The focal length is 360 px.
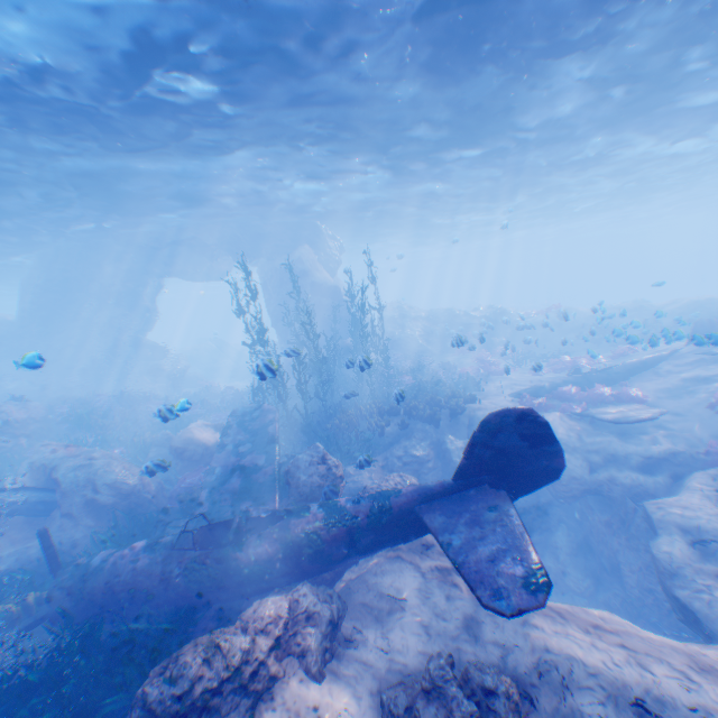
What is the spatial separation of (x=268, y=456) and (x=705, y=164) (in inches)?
1477

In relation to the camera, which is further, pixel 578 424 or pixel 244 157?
pixel 244 157

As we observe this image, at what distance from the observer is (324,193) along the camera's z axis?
22.4 metres

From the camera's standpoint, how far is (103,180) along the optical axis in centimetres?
1636

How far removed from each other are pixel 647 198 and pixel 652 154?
19.0 m

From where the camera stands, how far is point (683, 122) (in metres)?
18.4

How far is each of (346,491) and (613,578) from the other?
9.57 metres

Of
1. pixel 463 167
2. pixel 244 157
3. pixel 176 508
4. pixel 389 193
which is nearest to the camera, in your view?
pixel 176 508

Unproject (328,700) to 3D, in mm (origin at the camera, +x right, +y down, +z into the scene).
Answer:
(-408, 4520, 4750)

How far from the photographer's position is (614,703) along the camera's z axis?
4.23m

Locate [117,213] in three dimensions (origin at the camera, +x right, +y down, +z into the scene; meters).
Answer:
(-14.26, -8.57, 21.17)

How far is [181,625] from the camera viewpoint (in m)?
7.00

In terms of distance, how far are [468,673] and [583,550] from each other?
12.3 meters

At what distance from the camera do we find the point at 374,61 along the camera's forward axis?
10625 millimetres

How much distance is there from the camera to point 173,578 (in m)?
6.99

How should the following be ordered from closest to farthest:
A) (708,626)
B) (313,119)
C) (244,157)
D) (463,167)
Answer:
(708,626) → (313,119) → (244,157) → (463,167)

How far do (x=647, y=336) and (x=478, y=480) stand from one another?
80.3ft

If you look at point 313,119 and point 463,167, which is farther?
point 463,167

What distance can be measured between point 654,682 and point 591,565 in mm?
10619

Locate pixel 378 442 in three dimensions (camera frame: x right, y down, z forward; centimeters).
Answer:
(79, 335, 1441)

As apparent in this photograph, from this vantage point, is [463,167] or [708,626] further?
[463,167]

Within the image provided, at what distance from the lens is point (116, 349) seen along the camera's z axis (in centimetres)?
2830

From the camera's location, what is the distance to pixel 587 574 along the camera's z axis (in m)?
12.6
